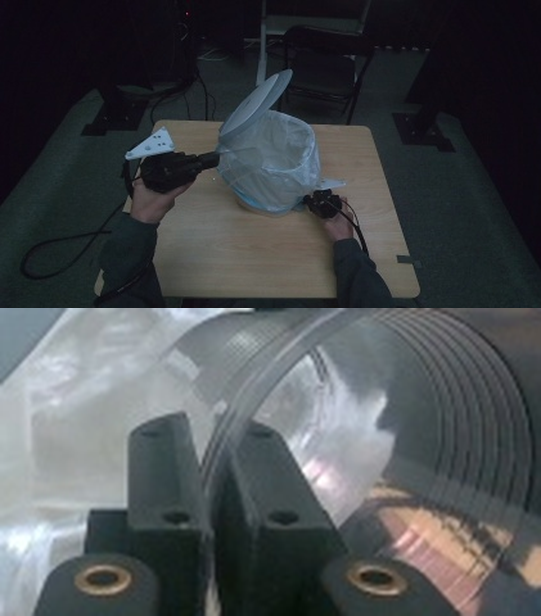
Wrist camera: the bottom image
(1) What's the length of the vector from pixel column 502, row 558 to pixel column 452, row 436, in cm?
Solution: 3.4 centimeters
(2) Estimate the distance from the camera to pixel column 452, row 436. In cm, please.
Solution: 19.8 centimeters
(3) Does pixel column 502, row 558 or pixel column 7, row 558 sit farther from the camera?
Solution: pixel column 502, row 558
(4) Pixel column 524, row 586 is how far from the camera, in cm?
Solution: 18.9 centimeters
